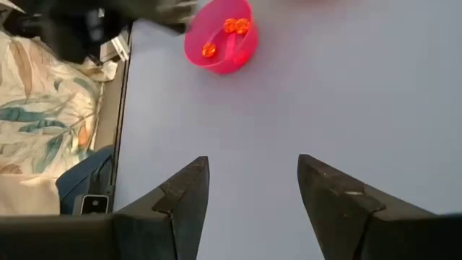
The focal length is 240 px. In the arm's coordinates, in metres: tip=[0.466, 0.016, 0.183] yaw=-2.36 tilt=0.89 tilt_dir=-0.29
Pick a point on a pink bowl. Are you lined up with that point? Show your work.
Pink bowl: pixel (232, 60)
Where the gripper would land if lowered vertically: (320, 201)
Error right in the picture ≈ -0.083 m
Error up in the picture ≈ 0.188 m
Picture right, in the arm's axes = (cos(yaw), sin(yaw)) = (cos(-2.36), sin(-2.36)) = (-0.710, -0.704)
Picture up, in the arm's axes = (-sin(yaw), cos(yaw)) = (0.704, -0.710)
Move = error right × picture right + error up × picture up = -0.083 × (-0.710, -0.704) + 0.188 × (0.704, -0.710) = (0.191, -0.075) m
New position = tip + move = (0.466, 0.016) + (0.191, -0.075) = (0.657, -0.059) m
Length of the move = √(0.191² + (-0.075)²) = 0.205 m
Lined up (within 0.02 m)? 0.205 ≥ 0.02, so no
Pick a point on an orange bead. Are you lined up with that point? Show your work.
Orange bead: pixel (209, 49)
Where the gripper would land if lowered vertically: (320, 201)
Error right in the picture ≈ -0.135 m
Error up in the picture ≈ 0.244 m
Picture right, in the arm's axes = (cos(yaw), sin(yaw)) = (cos(-2.36), sin(-2.36)) = (-0.710, -0.704)
Picture up, in the arm's axes = (-sin(yaw), cos(yaw)) = (0.704, -0.710)
Move = error right × picture right + error up × picture up = -0.135 × (-0.710, -0.704) + 0.244 × (0.704, -0.710) = (0.268, -0.078) m
New position = tip + move = (0.466, 0.016) + (0.268, -0.078) = (0.734, -0.062) m
Length of the move = √(0.268² + (-0.078)²) = 0.279 m
Lined up (within 0.02 m)? 0.279 ≥ 0.02, so no
